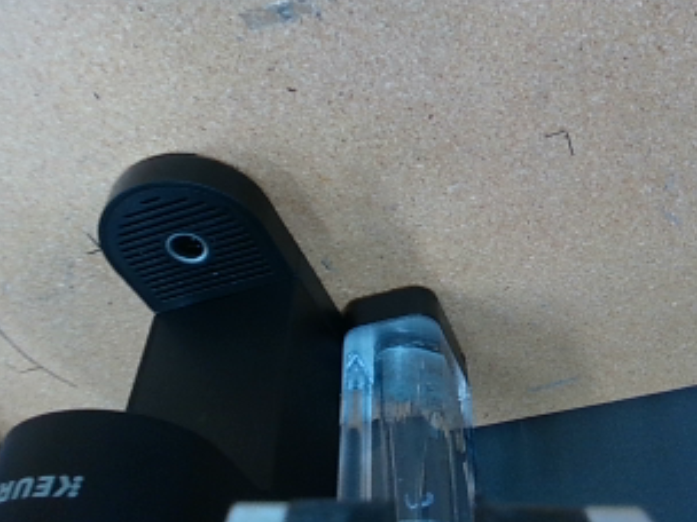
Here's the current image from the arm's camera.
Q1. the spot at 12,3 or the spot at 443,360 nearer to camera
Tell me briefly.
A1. The nearer one is the spot at 12,3.

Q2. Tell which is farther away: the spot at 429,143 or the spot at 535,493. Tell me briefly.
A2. The spot at 535,493 sits farther back.

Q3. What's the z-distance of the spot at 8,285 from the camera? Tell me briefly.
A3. The spot at 8,285 sits about 56.0 centimeters away.

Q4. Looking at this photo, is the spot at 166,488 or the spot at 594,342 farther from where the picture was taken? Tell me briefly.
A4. the spot at 594,342

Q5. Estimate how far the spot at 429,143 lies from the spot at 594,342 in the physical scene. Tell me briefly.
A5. That's roughly 24.8 centimeters.

